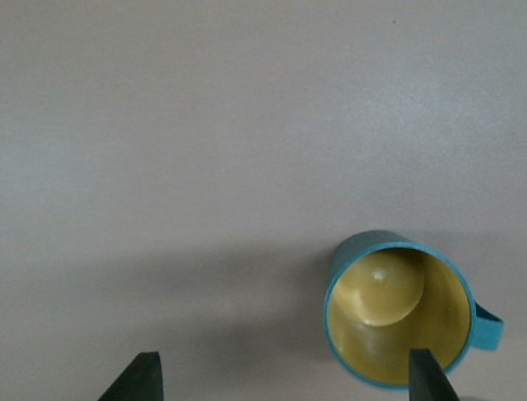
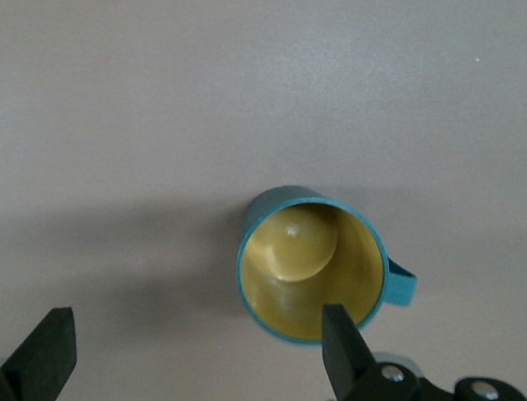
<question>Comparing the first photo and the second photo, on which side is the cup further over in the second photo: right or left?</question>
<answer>left</answer>
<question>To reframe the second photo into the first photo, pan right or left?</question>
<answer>left</answer>
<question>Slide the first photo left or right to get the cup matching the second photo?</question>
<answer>left</answer>
